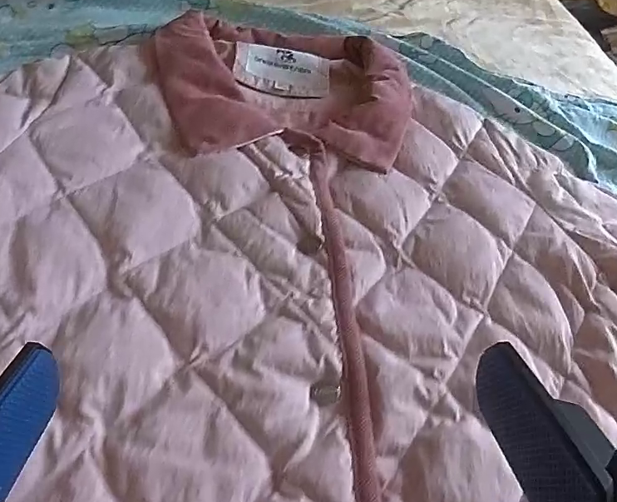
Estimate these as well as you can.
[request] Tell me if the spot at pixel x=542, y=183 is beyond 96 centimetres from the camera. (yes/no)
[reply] no
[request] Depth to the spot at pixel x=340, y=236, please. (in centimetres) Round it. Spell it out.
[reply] thirty-four centimetres
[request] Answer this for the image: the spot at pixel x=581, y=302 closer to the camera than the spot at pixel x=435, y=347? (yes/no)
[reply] no
